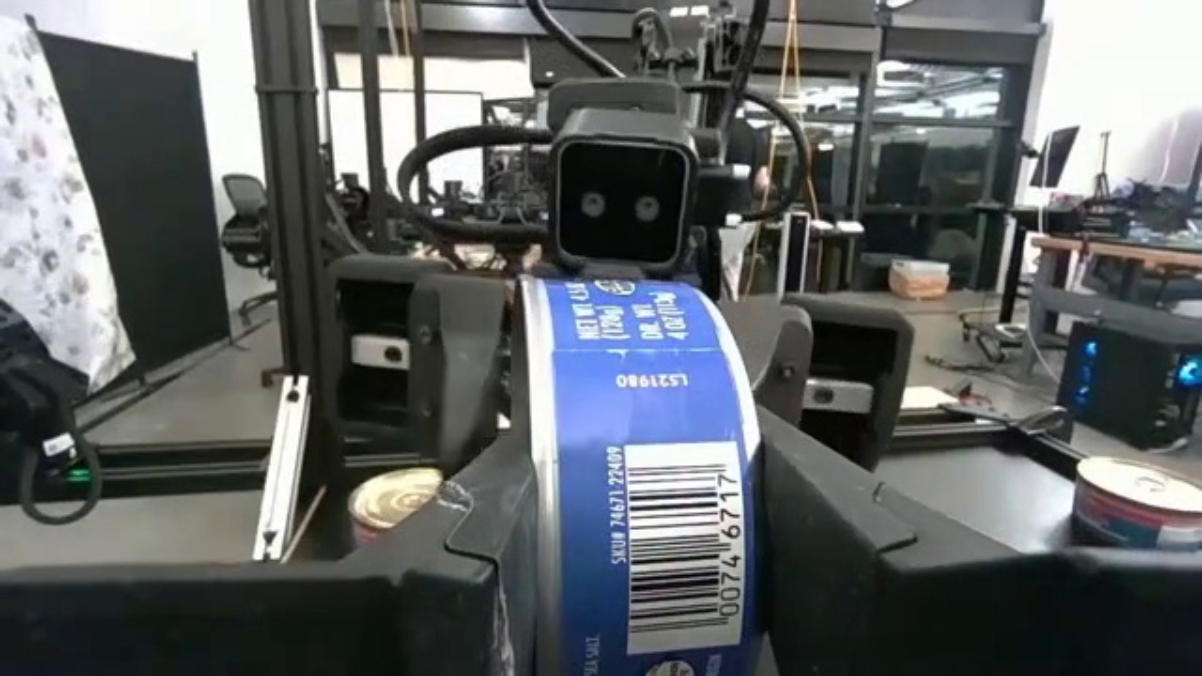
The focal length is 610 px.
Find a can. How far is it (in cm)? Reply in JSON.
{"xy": [1137, 504], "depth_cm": 46.4}
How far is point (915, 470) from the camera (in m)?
0.600
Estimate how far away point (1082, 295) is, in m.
3.170
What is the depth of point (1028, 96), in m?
4.451
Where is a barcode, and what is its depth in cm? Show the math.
Location: (682, 476)
Opposite edges: (630, 548), (743, 547)
Span in the image = sqrt((743 - 630)**2 + (548 - 547)**2) = 113 px
Actual span ~ 1.6 cm
Depth = focal length * actual span / span in the image = 610 * 1.6 / 113 = 8.6 cm
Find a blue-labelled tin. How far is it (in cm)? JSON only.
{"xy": [645, 442], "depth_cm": 8.5}
